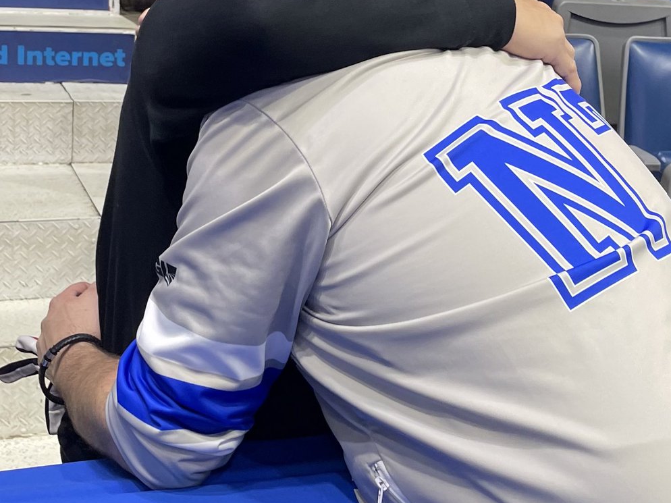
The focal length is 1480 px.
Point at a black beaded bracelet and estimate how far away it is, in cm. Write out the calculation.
Position in the image: (53, 353)
Opposite edges: (40, 389), (81, 332)
Span in pixels = √((81 - 40)² + (389 - 332)²) = 70 px
Actual span ≈ 6.9 cm
Distance from the camera = focal length × actual span / span in pixels = 1480 × 6.9 / 70 = 145.9 cm
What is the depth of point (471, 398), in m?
1.194
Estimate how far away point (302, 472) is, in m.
1.354
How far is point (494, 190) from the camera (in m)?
1.231
